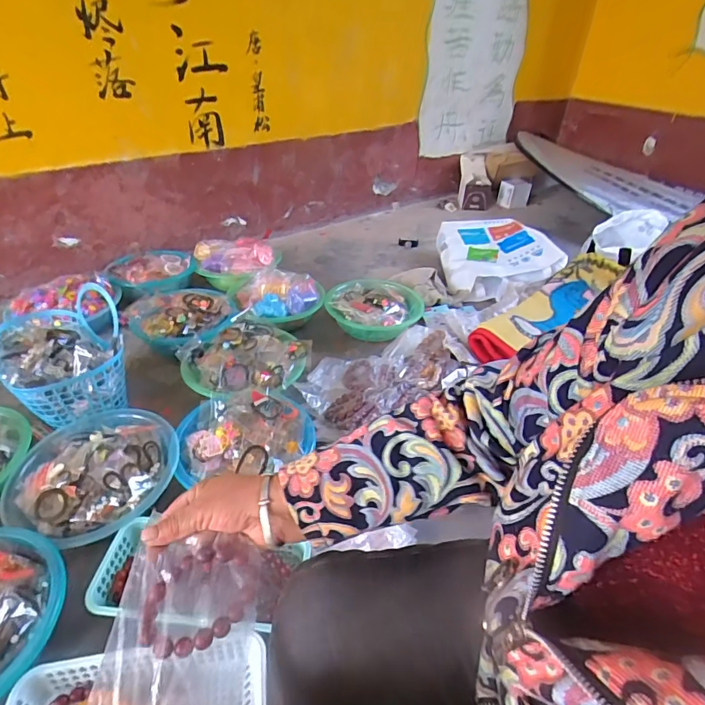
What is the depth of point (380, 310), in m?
1.099
